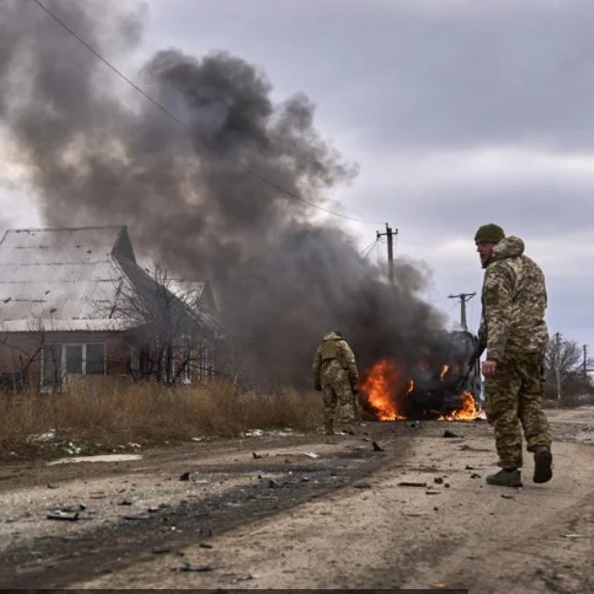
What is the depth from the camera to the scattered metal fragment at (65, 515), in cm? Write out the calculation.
Edges: (46, 514), (80, 516)
Physical span across the view ≈ 18.5 cm
Span in pixels = sqrt((80 - 46)^2 + (516 - 514)^2) = 34 px
Focal length ≈ 880 px
Distance = focal length * physical span / span in pixels = 880 * 18.5 / 34 = 478.8 cm
